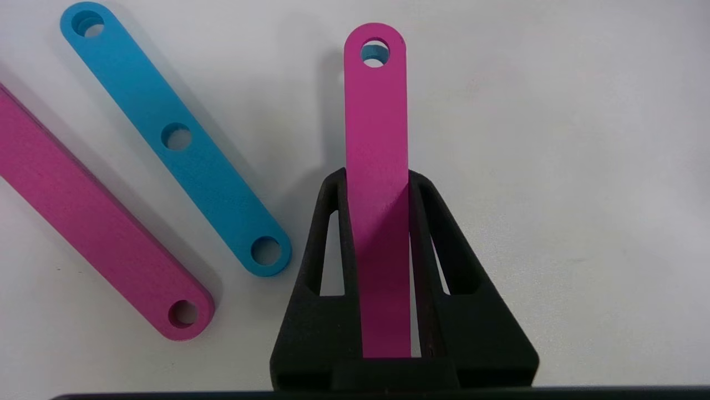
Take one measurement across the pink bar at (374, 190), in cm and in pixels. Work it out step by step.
Actual size ≈ 1.9 cm
Endpoints: (347, 191), (407, 189)
Size in pixels = sqrt((407 - 347)^2 + (191 - 189)^2) = 60 px
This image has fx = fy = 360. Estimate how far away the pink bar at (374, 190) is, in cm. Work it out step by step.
Depth = focal length * actual size / size in pixels = 360 * 1.9 / 60 = 11.4 cm
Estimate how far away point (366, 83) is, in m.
0.109
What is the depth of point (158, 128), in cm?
12.6
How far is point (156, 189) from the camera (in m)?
0.128
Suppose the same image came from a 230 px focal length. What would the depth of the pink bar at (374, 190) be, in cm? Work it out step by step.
Depth = focal length * actual size / size in pixels = 230 * 1.9 / 60 = 7.3 cm
